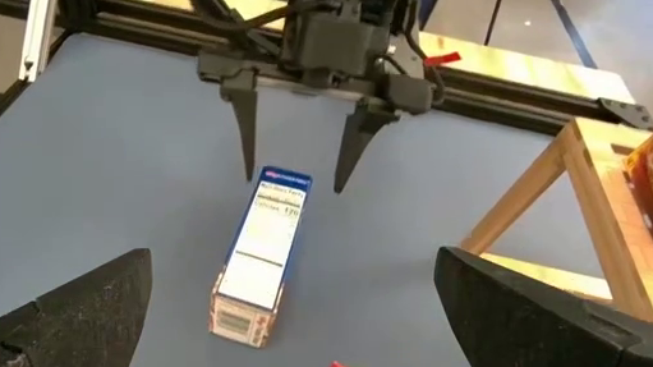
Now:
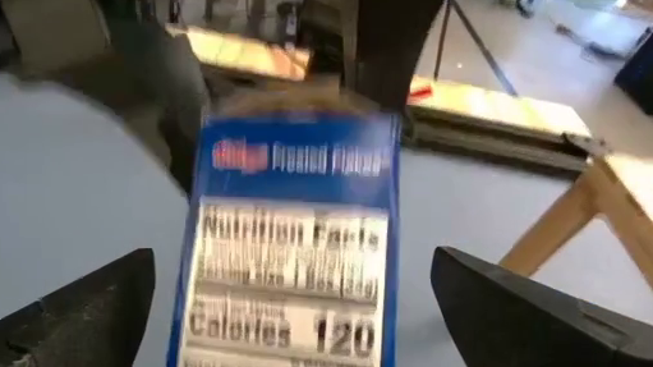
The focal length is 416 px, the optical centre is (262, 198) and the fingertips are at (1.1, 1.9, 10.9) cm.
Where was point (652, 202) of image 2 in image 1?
[605, 157]
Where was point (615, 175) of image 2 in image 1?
[580, 134]
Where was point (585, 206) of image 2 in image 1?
[557, 160]
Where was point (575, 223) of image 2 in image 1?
[549, 176]
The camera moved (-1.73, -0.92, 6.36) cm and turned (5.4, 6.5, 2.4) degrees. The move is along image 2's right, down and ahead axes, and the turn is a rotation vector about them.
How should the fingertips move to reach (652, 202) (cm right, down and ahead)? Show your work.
In image 1: (605, 157)
Lens distortion: small
Without the rotation = (605, 157) rotated by (-5.4, -6.5, -2.4) degrees = (530, 186)
Parallax in x = 530 - 652 = -122 px
Pixels from centre = 530 - 262 = 268 px
Depth = (focal length · move right - pixels from centre · move ahead) / parallax = (416 · (-1.73) - 268 · 6.36) / (-122) = (-719.68 - 1704.48) / (-122) = -2424.16 / (-122) = 19.9 cm
Right of the camera ≈ 19.0 cm
Down from the camera ≈ 0.2 cm
Offset = (right, down, depth) - fingertips = (19.0, 0.2, 19.9) - (1.1, 1.9, 10.9) = (17.9, -1.7, 9.0) cm
Between the fingers? no
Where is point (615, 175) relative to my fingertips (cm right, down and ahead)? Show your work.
In image 1: (580, 134)
Lens distortion: small
Without the rotation = (580, 134) rotated by (-5.4, -6.5, -2.4) degrees = (506, 166)
Parallax in x = 506 - 615 = -109 px
Pixels from centre = 506 - 262 = 244 px
Depth = (focal length · move right - pixels from centre · move ahead) / parallax = (416 · (-1.73) - 244 · 6.36) / (-109) = (-719.68 - 1551.84) / (-109) = -2271.52 / (-109) = 20.8 cm
Right of the camera ≈ 17.9 cm
Down from the camera ≈ -1.1 cm
Offset = (right, down, depth) - fingertips = (17.9, -1.1, 20.8) - (1.1, 1.9, 10.9) = (16.8, -3.0, 9.9) cm
Between the fingers? no
